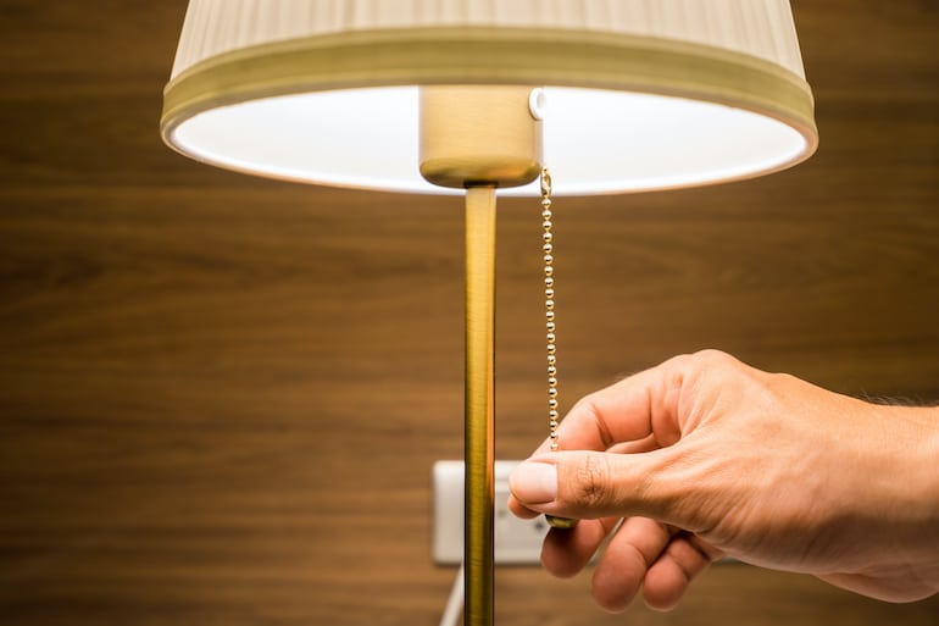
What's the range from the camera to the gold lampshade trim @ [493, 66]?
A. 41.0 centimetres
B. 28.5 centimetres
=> A. 41.0 centimetres
